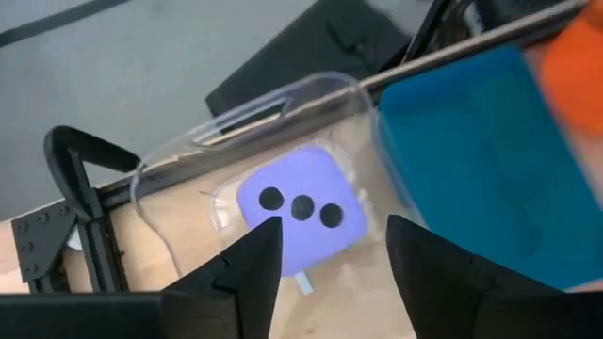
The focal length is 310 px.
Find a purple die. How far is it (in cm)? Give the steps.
Position in the image: (298, 189)
Opposite edges: (274, 162), (329, 257)
Size in the image = sqrt((329 - 274)^2 + (257 - 162)^2) = 110 px
True size ≈ 7.6 cm
Depth = focal length * true size / size in the image = 310 * 7.6 / 110 = 21.4 cm
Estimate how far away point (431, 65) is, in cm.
29.5
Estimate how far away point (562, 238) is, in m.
0.257
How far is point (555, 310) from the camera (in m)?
0.041
